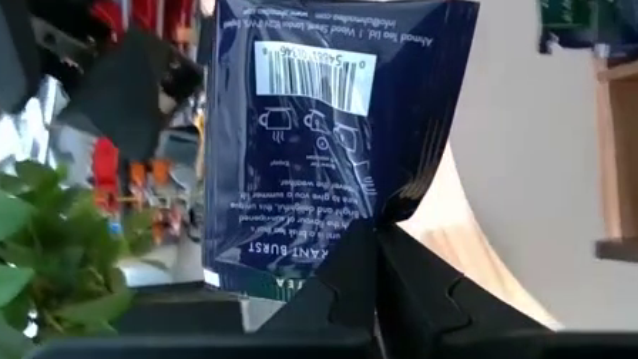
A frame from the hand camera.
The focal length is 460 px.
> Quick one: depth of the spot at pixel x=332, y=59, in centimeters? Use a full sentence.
The camera is separated from the spot at pixel x=332, y=59 by 9.9cm.
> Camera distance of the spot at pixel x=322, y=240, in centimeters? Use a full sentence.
Measured from the camera, the spot at pixel x=322, y=240 is 10.8cm away.
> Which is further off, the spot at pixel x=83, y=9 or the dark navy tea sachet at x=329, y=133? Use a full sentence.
As for the spot at pixel x=83, y=9 and the dark navy tea sachet at x=329, y=133, the farther away is the spot at pixel x=83, y=9.
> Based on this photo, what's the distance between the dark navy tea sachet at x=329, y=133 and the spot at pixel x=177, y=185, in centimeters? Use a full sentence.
As the crow flies, the dark navy tea sachet at x=329, y=133 to the spot at pixel x=177, y=185 is 302.9cm.
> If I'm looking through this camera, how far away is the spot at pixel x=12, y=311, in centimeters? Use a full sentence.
Looking through the camera, the spot at pixel x=12, y=311 is about 27.0cm away.
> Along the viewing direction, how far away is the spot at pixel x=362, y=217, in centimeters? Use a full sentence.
The spot at pixel x=362, y=217 sits 10.3cm from the camera.
